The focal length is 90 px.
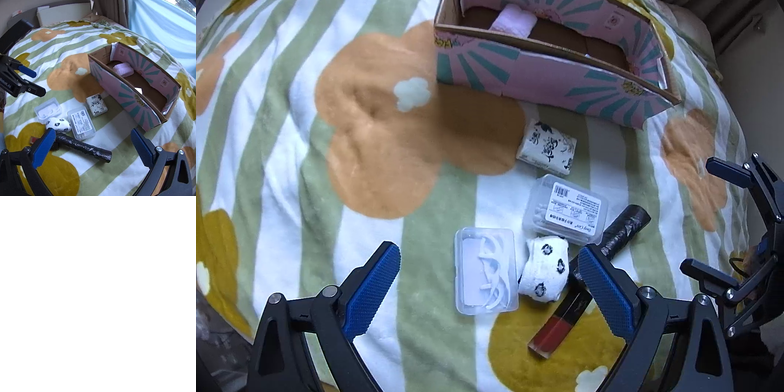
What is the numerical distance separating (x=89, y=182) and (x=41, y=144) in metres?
0.188

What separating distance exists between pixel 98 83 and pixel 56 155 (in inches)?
11.00

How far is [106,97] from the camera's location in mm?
312

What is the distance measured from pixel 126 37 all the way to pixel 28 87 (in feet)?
2.332

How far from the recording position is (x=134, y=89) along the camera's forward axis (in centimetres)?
21.3

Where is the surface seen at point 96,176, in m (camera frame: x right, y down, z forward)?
(0.001, 0.198, 0.171)

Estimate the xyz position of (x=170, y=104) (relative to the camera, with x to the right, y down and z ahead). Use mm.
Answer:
(217, 14, 213)

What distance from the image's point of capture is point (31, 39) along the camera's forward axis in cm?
47.5

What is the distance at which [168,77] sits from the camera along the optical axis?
0.247 m

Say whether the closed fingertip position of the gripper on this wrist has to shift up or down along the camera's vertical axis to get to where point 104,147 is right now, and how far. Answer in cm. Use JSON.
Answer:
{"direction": "down", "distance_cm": 9.0}

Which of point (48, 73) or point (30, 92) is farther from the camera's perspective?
point (48, 73)

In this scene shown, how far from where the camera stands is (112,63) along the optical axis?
39.9 centimetres

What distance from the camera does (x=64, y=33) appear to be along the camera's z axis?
1.863 feet

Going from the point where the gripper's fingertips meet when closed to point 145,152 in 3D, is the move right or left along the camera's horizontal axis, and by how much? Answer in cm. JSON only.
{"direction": "right", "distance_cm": 5.4}

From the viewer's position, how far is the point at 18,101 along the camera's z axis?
25.4 cm

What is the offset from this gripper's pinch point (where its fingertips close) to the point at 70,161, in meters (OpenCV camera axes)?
(-0.060, 0.114, 0.057)

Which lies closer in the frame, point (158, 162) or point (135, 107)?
point (158, 162)

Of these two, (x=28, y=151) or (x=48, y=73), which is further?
(x=48, y=73)

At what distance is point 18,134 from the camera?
0.176 m

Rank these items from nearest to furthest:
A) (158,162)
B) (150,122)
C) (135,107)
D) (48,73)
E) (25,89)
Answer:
(158,162)
(25,89)
(150,122)
(135,107)
(48,73)

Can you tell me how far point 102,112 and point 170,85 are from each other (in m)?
0.264

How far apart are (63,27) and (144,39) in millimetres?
716

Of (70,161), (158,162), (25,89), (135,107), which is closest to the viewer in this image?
(158,162)

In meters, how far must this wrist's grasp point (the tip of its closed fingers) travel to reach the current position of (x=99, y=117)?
0.149

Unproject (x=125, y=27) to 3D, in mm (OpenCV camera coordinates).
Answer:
(302, -751, 742)

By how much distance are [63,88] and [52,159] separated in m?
0.239

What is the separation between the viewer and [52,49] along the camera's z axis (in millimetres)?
455
